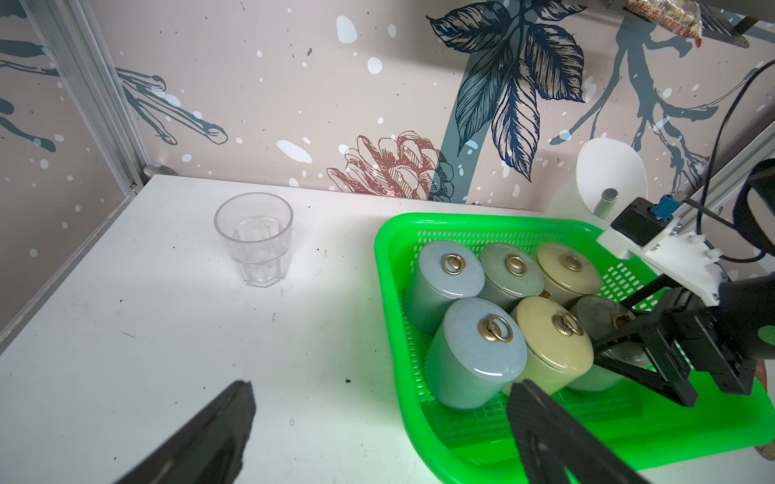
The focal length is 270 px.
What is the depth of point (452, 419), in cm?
28.4
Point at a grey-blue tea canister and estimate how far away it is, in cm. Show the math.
Position in the image: (477, 350)
Edge pixels: (450, 407), (501, 308)
Apparent span = √((501 − 450)² + (407 − 308)²) = 111 px
Actual span ≈ 10.1 cm
Distance = focal length × actual span / apparent span = 270 × 10.1 / 111 = 24.6 cm
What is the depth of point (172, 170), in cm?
49.3
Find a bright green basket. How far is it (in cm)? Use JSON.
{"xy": [480, 446], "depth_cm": 27.1}
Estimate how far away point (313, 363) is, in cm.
30.1
